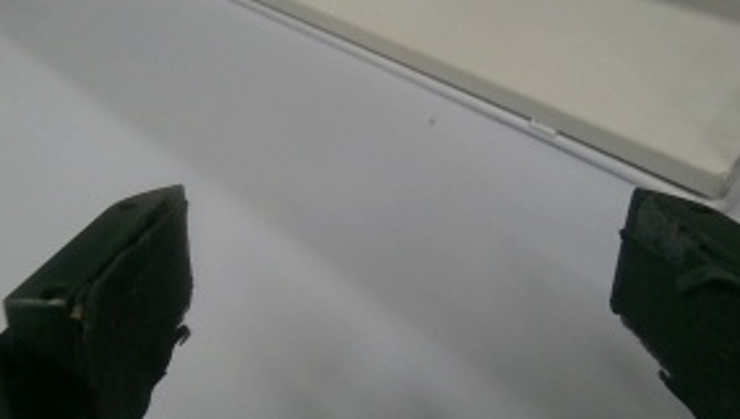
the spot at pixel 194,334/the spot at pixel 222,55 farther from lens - the spot at pixel 222,55
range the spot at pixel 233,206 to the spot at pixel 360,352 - 2.7 inches
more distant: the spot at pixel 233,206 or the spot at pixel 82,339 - the spot at pixel 233,206
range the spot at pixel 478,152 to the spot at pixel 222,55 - 4.9 inches
